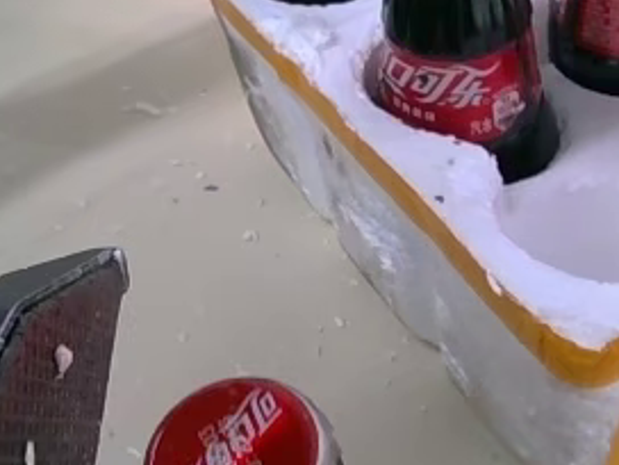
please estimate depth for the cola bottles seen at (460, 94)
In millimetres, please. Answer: about 275 mm
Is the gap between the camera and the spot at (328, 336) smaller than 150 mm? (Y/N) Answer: N
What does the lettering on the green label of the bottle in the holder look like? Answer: The label is red, not green, and its lettering is white Chinese characters.
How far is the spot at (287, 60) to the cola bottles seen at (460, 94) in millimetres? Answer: about 64 mm
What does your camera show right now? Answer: I see cola bottles in a white foam-like holder on a pale surface, with another red-topped item nearby and part of my gripper at the left.
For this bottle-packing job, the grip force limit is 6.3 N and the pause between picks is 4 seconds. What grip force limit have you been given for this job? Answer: 6.3 N
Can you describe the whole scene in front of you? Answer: A white foam-like holder with a yellow-orange stripe along its edge sits on a pale surface, with dark bottles with red labels standing in some of its hollows. A round red top with white lettering is at the bottom of the view, and part of a dark gripper finger shows at the left. Small light-coloured crumbs are scattered over the surface.
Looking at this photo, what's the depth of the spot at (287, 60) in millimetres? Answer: about 306 mm
